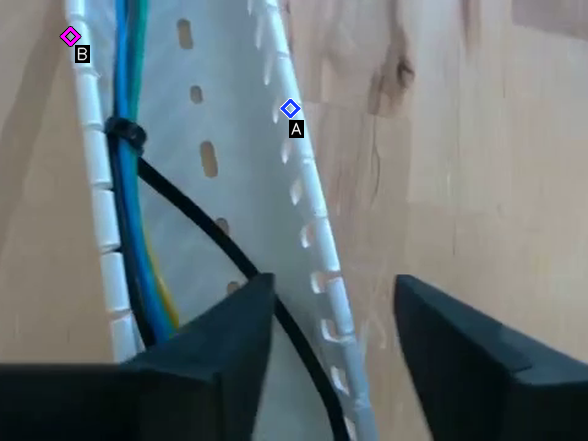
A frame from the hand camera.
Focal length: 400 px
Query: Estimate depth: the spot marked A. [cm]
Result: 14.7
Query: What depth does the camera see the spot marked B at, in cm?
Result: 13.8
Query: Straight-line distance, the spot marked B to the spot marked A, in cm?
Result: 8.0
